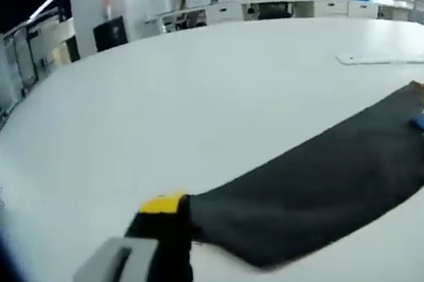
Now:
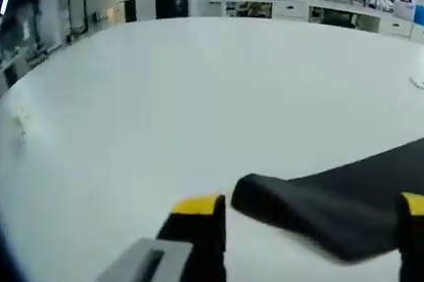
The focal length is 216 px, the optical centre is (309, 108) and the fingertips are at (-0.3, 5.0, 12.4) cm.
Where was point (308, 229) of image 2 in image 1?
[221, 241]
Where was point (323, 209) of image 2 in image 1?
[232, 220]
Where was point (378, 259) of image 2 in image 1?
[304, 259]
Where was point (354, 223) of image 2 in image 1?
[268, 228]
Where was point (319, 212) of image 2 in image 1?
[226, 223]
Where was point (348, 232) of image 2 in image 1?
[263, 238]
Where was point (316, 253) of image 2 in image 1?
[235, 265]
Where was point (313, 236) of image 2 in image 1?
[229, 247]
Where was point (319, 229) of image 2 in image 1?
[230, 240]
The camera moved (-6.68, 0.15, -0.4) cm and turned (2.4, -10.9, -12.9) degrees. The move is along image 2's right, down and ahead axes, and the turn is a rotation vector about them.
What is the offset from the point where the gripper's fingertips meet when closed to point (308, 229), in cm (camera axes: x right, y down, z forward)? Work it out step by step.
Same point in image 1: (221, 241)
Lens distortion: too large to triangulate
Depth by eye ≈ 15.6 cm
Right of the camera ≈ -0.1 cm
Down from the camera ≈ 9.9 cm
Offset = (right, down, depth) - fingertips = (-0.1, 9.9, 15.6) - (-0.3, 5.0, 12.4) = (0.2, 4.9, 3.2) cm
Between the fingers? no
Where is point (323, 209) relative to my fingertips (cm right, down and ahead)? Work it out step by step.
Same point in image 1: (232, 220)
Lens distortion: too large to triangulate
Depth by eye ≈ 17.5 cm
Right of the camera ≈ 1.2 cm
Down from the camera ≈ 9.0 cm
Offset = (right, down, depth) - fingertips = (1.2, 9.0, 17.5) - (-0.3, 5.0, 12.4) = (1.5, 4.0, 5.1) cm
Between the fingers? no
